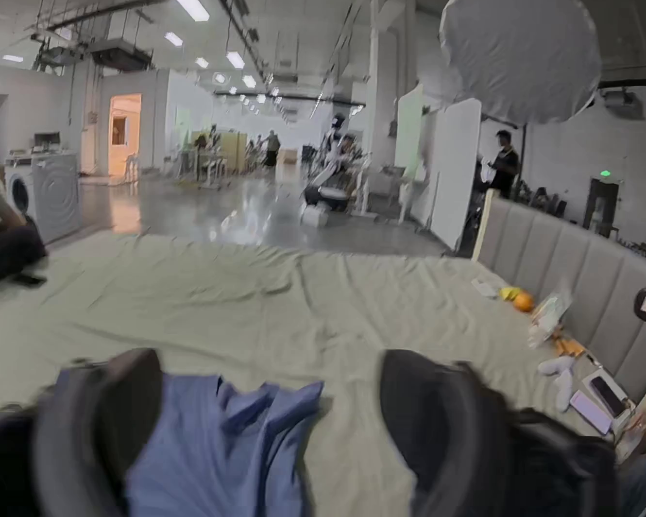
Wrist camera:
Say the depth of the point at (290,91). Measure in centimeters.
672.8

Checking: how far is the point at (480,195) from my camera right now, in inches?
152.0

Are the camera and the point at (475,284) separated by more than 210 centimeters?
No.

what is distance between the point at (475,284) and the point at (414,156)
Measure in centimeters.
339.4

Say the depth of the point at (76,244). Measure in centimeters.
88.5

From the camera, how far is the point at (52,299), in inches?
20.7

